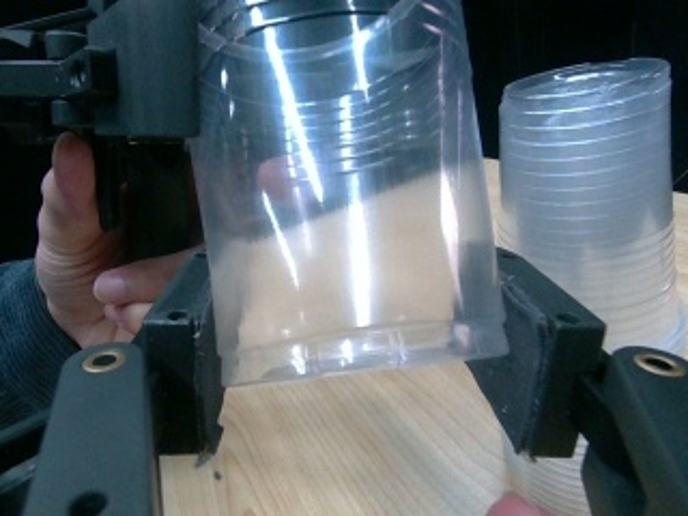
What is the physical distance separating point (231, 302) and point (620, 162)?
13.6 cm

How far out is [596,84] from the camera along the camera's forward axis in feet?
0.50

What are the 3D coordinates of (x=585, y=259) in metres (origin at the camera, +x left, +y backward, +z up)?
(-0.081, -0.165, 0.000)

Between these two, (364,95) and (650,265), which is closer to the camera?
(364,95)

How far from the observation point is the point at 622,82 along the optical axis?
147 millimetres

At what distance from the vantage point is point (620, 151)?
5.97 inches

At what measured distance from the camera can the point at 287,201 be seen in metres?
0.07

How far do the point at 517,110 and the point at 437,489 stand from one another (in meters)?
0.18

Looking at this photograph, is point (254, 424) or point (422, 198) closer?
point (422, 198)

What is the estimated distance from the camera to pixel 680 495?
0.05 m

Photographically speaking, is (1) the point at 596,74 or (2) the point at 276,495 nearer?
(1) the point at 596,74

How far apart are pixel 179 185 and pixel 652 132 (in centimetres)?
14.6

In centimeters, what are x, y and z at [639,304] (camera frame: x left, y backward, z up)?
(-10.1, -17.0, -1.6)

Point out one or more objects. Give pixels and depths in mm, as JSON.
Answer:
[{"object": "cup", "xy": [347, 216], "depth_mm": 74}]

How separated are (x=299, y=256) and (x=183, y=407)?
3.0 cm

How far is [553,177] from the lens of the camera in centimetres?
15.9

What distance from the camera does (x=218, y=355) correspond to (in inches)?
3.04

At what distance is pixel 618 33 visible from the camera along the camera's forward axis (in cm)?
127.7
